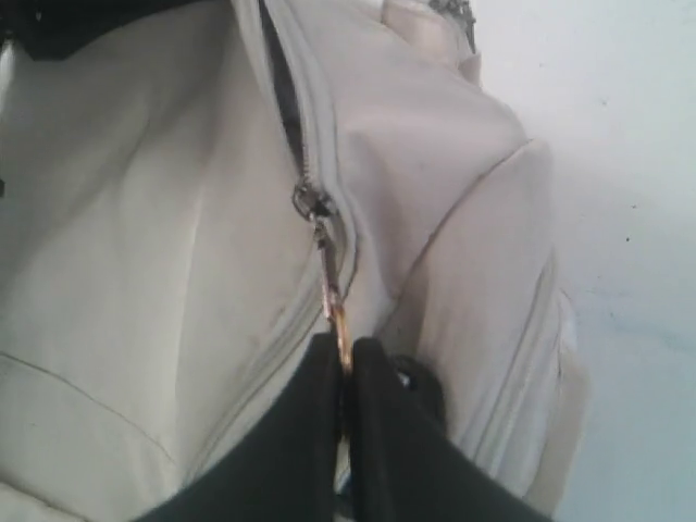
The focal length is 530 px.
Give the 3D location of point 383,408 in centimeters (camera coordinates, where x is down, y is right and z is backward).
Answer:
(2.8, 0.6, -8.7)

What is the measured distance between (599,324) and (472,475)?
0.945 ft

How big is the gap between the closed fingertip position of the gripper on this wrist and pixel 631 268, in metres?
0.270

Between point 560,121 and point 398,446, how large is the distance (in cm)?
32.6

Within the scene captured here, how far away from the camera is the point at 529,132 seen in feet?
1.173

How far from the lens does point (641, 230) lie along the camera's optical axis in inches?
13.03

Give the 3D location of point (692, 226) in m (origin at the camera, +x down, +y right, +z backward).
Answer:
(-0.006, 0.208, -0.326)

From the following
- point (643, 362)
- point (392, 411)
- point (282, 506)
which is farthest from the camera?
point (643, 362)

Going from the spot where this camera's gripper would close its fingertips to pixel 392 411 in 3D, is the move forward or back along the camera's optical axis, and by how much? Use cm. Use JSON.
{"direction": "back", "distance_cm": 3.4}

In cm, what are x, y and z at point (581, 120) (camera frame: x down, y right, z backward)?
(-7.6, 15.3, -35.2)

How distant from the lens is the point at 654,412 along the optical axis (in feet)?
1.014

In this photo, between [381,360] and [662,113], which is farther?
[662,113]

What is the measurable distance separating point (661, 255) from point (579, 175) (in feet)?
0.222

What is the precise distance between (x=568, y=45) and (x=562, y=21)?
0.019m

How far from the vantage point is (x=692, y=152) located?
0.335 metres

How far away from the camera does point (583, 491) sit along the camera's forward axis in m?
0.308

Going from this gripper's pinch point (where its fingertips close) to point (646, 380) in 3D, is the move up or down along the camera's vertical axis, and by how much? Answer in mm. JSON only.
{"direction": "down", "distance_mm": 51}

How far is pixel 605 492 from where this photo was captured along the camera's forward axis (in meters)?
0.306

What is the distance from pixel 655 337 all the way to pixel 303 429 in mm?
303

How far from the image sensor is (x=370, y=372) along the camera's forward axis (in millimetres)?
99

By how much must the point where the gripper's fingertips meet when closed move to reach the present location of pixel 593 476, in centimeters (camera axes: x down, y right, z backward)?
(10.5, 14.1, -18.8)

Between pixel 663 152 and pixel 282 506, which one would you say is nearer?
pixel 282 506

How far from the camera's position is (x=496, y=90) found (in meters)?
0.368

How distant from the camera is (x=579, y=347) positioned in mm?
324

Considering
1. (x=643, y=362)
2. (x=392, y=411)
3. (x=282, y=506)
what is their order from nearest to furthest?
(x=282, y=506) → (x=392, y=411) → (x=643, y=362)

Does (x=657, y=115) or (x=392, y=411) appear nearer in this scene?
(x=392, y=411)

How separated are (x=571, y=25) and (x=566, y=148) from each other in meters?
0.089
